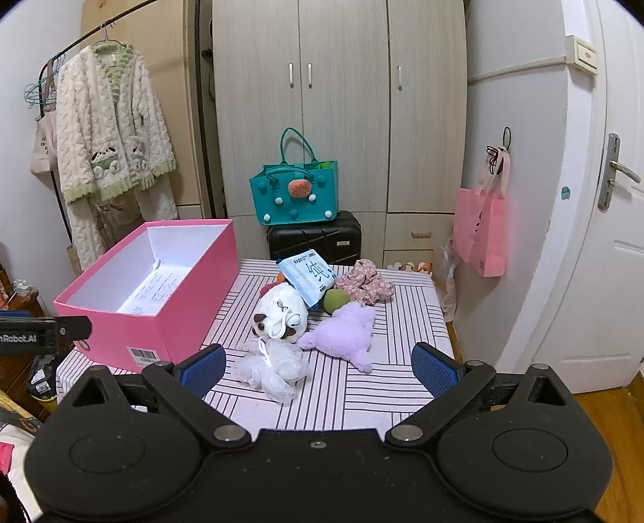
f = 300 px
the spot at pixel (222,100) / the spot at pixel (522,117) distance (centimetres): 109.0
nearer to lens (the spot at pixel (370,223) / the spot at pixel (331,444)): spot at pixel (331,444)
the spot at pixel (401,99) distance from lens (centimetres): 100.6
shallower of the spot at pixel (340,55) and the spot at pixel (522,117): spot at pixel (522,117)
